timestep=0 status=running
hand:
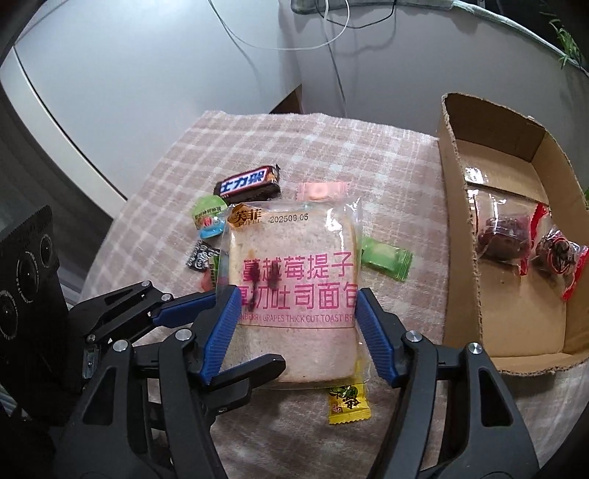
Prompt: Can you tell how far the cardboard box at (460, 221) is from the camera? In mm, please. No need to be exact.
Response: 123

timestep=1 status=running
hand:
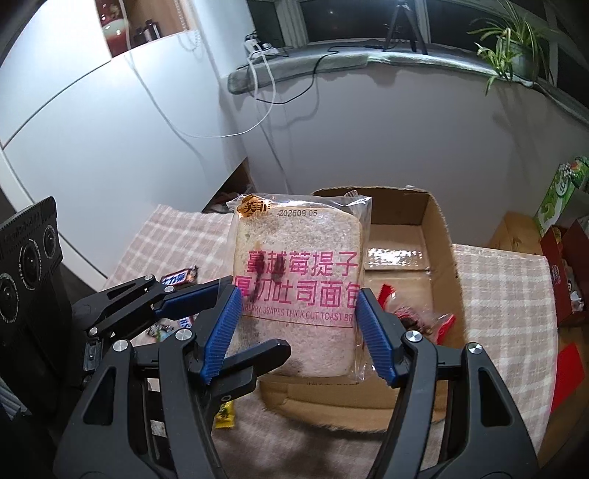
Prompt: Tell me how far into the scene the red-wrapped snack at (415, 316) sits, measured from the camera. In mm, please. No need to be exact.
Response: 186

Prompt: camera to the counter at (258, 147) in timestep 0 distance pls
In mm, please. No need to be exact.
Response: 269

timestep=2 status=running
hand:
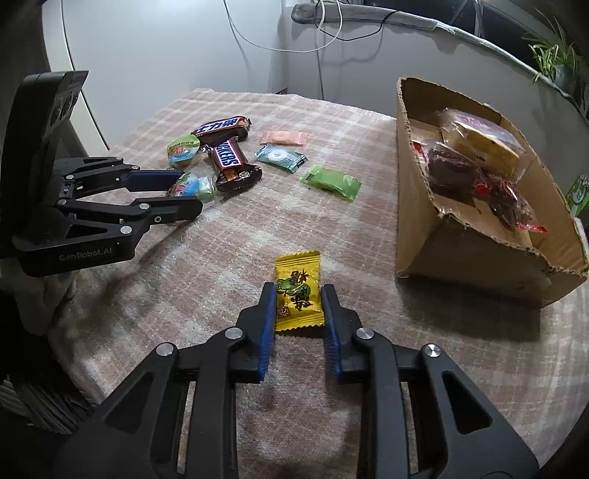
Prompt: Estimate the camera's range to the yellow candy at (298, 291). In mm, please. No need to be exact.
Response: 120

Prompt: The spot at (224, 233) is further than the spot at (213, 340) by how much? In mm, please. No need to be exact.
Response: 82

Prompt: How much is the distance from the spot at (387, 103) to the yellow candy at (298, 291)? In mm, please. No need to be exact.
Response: 662

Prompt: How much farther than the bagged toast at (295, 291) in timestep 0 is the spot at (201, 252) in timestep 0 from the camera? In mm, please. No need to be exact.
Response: 76

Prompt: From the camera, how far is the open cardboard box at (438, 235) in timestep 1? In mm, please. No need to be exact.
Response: 222

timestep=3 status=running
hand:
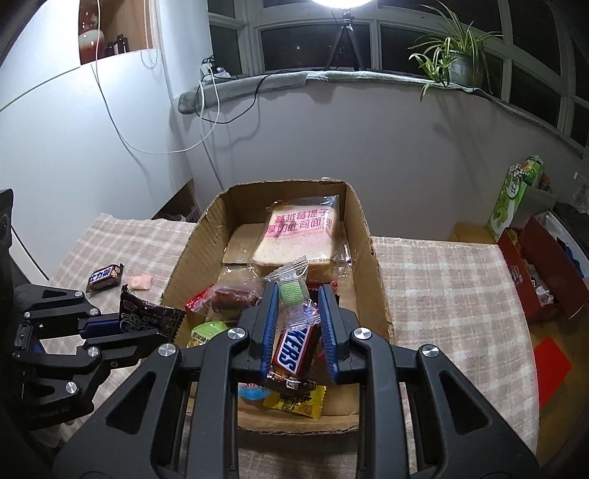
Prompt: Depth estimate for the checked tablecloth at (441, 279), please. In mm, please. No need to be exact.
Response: 216

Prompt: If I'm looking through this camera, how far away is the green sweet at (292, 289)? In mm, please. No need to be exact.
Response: 119

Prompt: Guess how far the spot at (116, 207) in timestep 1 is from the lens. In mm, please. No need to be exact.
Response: 380

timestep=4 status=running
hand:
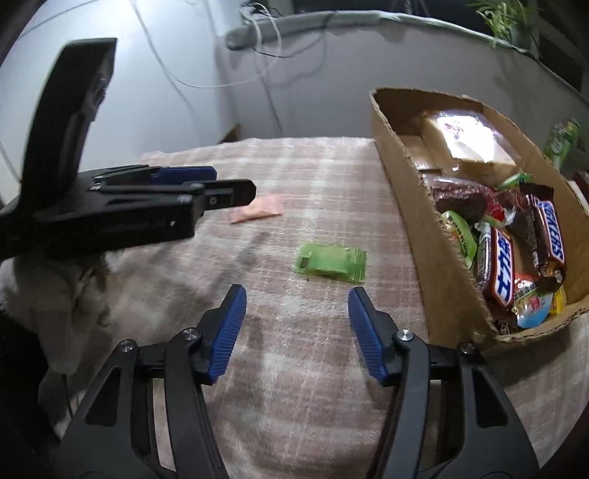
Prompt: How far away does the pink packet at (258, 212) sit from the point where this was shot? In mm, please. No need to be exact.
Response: 186

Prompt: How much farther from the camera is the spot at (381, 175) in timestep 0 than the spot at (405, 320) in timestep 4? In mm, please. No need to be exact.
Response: 89

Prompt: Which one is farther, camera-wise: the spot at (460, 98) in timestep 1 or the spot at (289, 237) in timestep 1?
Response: spot at (460, 98) in timestep 1

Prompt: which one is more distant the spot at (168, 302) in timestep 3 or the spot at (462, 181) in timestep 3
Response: spot at (462, 181) in timestep 3

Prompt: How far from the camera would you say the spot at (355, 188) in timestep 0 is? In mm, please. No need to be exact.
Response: 203

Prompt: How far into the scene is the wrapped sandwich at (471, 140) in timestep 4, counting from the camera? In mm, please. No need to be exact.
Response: 156

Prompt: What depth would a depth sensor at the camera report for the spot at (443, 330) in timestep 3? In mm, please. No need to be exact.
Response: 171

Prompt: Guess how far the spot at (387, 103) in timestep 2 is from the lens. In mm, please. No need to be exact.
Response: 556

